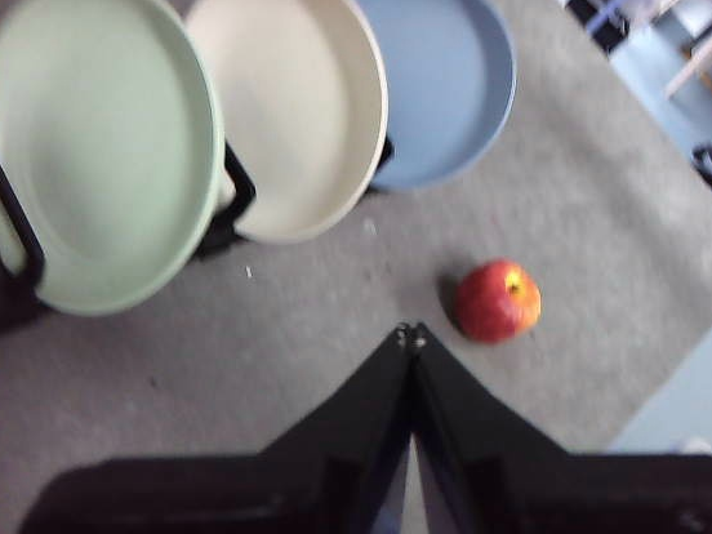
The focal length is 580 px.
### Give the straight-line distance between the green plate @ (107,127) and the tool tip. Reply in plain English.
12.5 inches, roughly.

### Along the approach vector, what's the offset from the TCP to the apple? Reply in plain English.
13.3 inches along the approach axis.

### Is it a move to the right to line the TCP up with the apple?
Yes.

